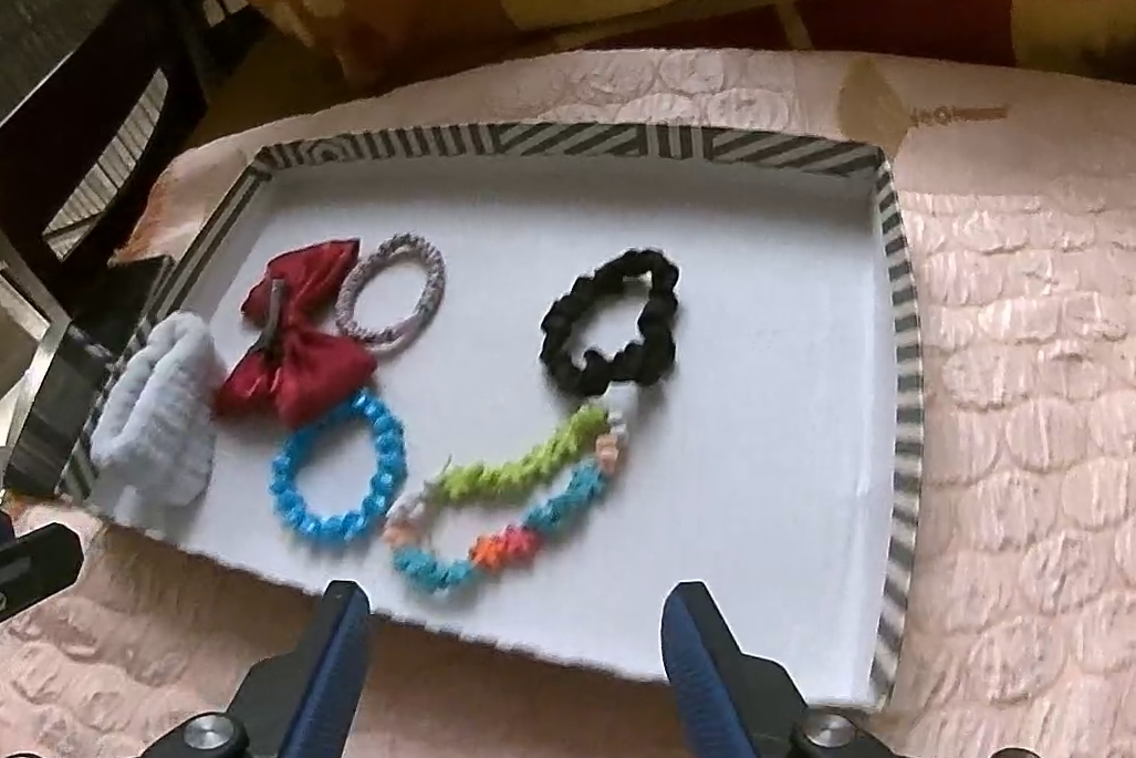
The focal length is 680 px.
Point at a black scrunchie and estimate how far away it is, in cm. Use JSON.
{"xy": [643, 362], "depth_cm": 24.3}
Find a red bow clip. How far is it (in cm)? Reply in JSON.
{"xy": [299, 372], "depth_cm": 27.0}
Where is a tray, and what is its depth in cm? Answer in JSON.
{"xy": [772, 477], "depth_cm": 21.9}
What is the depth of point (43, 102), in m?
0.38
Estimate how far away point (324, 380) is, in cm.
26.6
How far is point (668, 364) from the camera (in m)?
0.25
